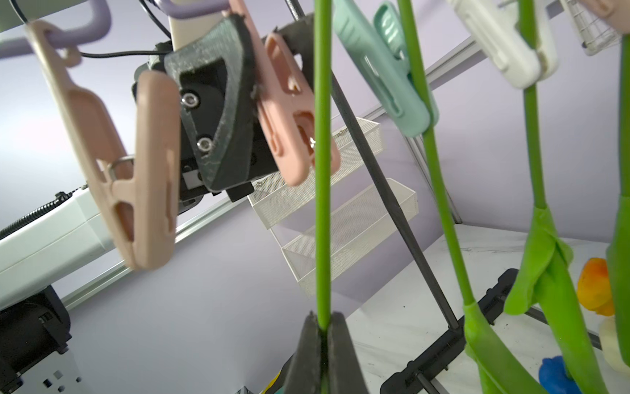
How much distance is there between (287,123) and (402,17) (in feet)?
0.21

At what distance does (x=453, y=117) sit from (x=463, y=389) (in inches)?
19.76

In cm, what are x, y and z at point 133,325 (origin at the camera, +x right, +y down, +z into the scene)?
(-41.0, 27.0, 57.5)

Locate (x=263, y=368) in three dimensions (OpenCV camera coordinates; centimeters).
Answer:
(-12.9, 40.8, 64.2)

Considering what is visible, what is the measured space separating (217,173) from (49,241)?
0.779ft

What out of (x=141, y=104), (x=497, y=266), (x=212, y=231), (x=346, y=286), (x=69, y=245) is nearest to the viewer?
(x=141, y=104)

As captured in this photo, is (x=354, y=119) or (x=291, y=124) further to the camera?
(x=354, y=119)

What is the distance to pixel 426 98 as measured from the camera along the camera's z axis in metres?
0.10

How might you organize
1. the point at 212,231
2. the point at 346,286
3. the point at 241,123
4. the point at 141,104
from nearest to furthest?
the point at 141,104 → the point at 241,123 → the point at 212,231 → the point at 346,286

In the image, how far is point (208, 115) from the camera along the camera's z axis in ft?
0.39

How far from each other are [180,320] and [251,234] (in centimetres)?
24.5

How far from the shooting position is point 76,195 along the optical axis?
0.22 metres

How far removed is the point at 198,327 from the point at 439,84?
78.9 cm

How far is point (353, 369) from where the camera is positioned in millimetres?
68

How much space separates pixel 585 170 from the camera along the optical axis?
15.59 inches

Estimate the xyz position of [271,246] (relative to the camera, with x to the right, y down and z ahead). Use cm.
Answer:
(-11.3, 11.8, 64.0)

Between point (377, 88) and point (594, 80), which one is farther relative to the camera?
point (594, 80)

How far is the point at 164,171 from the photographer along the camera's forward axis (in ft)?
0.24

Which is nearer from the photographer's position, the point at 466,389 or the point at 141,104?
the point at 141,104

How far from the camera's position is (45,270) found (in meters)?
0.24

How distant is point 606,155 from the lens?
0.36m

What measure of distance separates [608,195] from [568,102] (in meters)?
0.16

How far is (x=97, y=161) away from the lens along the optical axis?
75 mm
